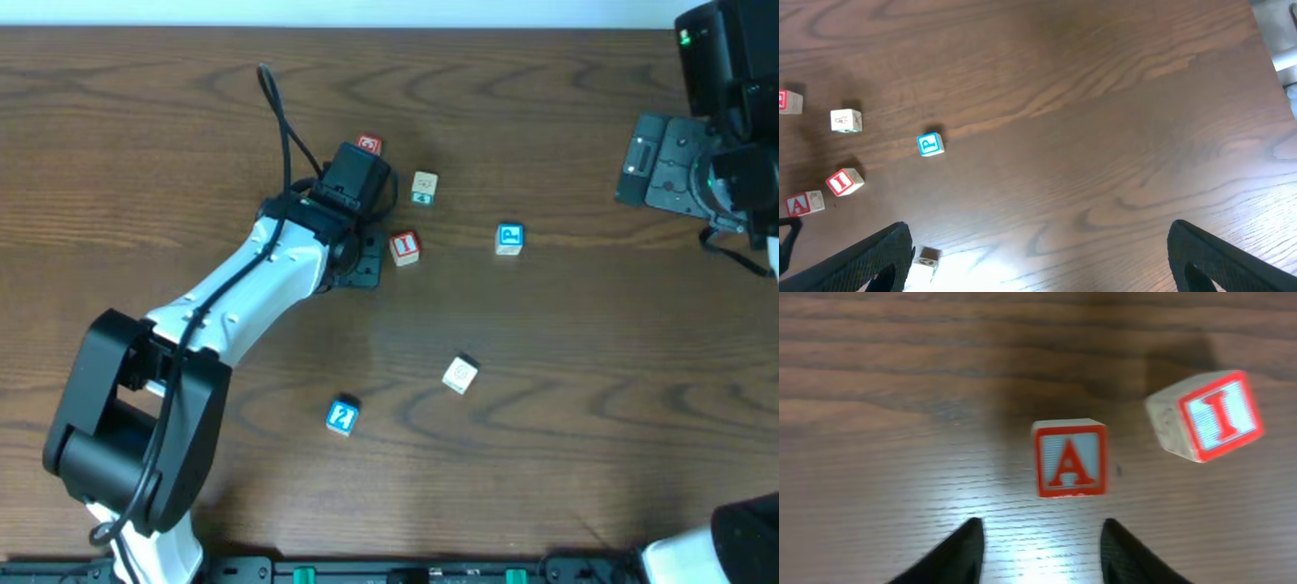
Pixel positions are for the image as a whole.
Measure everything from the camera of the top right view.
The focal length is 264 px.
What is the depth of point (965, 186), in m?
0.43
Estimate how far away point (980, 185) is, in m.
0.43
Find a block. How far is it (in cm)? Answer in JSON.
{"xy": [805, 202], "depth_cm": 37.5}
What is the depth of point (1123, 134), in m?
0.47
